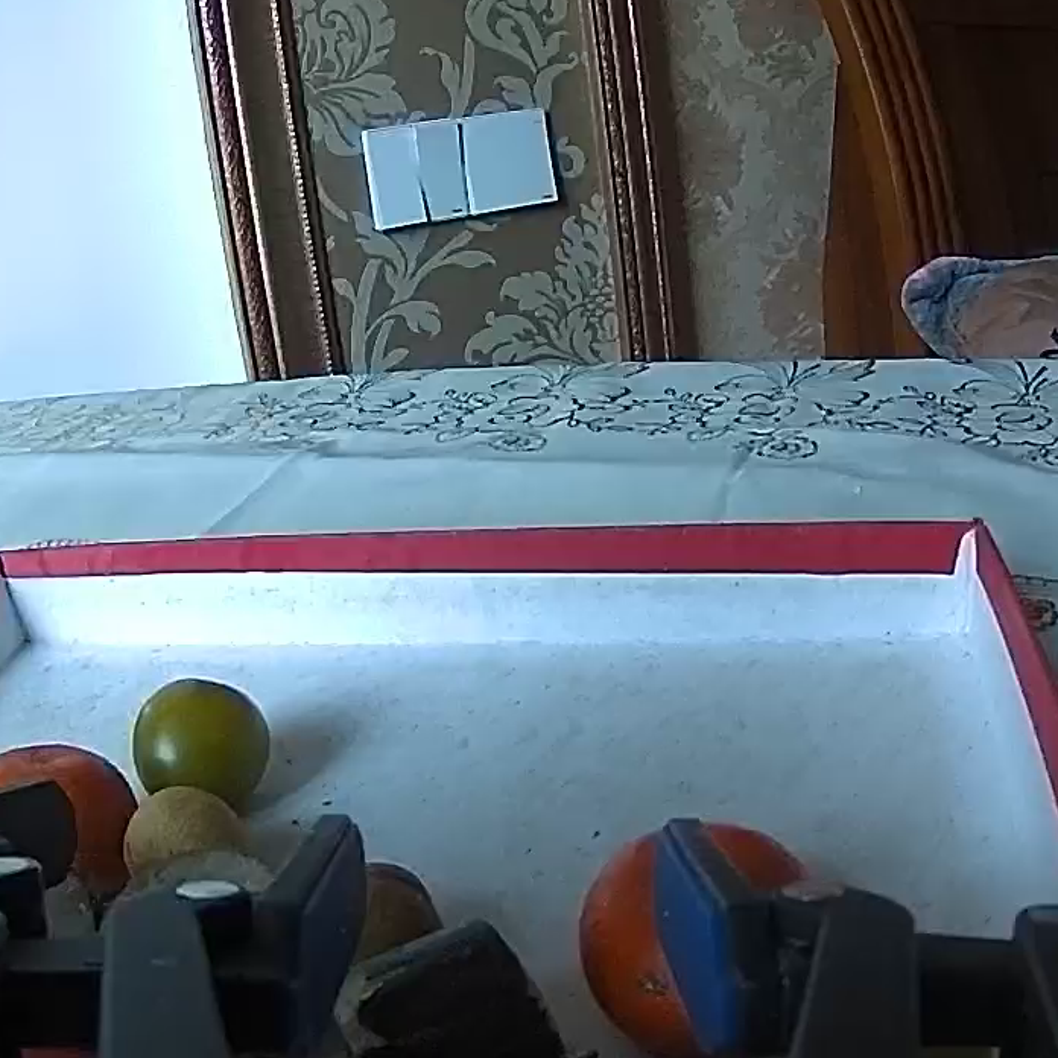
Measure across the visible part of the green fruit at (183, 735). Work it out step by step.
Real size ≈ 3.4 cm
Opposite edges: (134, 726), (269, 753)
Size in pixels = sqrt((269 - 134)^2 + (753 - 726)^2) = 138 px
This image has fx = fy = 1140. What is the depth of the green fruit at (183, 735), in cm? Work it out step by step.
Distance from the camera = focal length * real size / size in pixels = 1140 * 3.4 / 138 = 28.1 cm
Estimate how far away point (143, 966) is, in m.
0.08
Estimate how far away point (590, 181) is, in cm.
101.8
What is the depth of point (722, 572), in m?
0.31
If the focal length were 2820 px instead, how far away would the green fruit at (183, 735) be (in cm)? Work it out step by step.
Distance from the camera = focal length * real size / size in pixels = 2820 * 3.4 / 138 = 69.5 cm
